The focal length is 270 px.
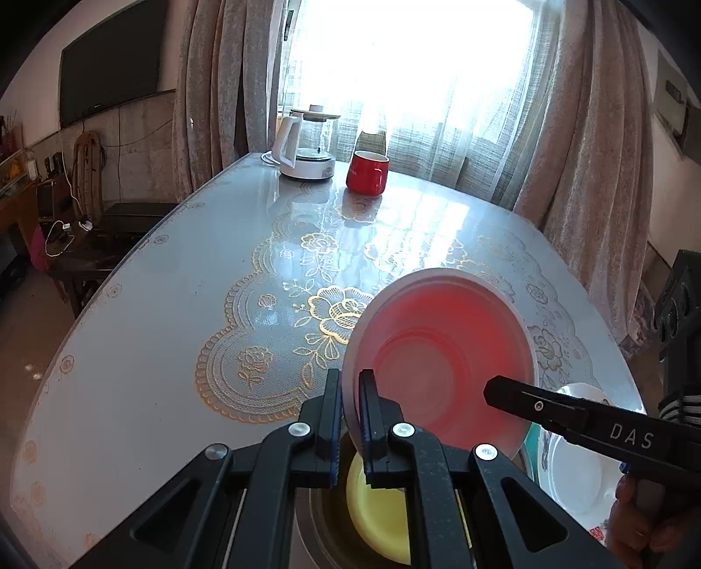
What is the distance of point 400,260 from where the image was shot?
39.6 centimetres

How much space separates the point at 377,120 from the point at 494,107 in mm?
483

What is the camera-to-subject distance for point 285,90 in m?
0.735

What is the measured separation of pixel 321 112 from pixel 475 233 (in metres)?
0.437

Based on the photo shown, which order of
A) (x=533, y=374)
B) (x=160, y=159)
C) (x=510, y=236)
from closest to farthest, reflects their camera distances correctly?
1. (x=533, y=374)
2. (x=510, y=236)
3. (x=160, y=159)

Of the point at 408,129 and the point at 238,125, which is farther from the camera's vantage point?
the point at 408,129

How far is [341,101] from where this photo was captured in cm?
77.7

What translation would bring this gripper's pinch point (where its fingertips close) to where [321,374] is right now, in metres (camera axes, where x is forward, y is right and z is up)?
(0.110, -0.024, -0.028)

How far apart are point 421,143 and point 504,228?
501mm

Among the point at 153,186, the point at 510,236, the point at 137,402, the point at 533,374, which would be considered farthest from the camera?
the point at 153,186

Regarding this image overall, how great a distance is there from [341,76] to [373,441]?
1.067m

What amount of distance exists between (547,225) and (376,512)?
1137 millimetres

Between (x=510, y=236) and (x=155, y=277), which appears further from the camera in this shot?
(x=510, y=236)

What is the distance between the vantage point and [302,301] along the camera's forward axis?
30.1 centimetres

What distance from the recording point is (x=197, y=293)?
27.8 cm

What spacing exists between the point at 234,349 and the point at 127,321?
0.143m

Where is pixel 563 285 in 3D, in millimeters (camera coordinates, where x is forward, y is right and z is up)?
(483, 506, 48)

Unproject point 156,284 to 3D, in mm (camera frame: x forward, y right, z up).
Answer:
(274, -241, 26)

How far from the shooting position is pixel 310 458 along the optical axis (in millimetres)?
69

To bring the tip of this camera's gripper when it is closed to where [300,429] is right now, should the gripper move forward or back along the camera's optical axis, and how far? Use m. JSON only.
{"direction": "back", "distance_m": 0.054}

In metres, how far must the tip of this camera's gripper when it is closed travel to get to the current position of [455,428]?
0.087

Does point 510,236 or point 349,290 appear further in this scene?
point 510,236

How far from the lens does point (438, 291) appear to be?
0.147 metres

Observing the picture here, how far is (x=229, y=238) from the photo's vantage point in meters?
0.362

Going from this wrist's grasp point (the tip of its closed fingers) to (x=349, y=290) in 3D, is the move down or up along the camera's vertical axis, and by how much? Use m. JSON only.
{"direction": "up", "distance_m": 0.053}

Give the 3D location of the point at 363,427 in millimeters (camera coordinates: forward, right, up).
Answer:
(82, 5, -40)

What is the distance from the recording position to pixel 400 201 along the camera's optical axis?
22.64 inches
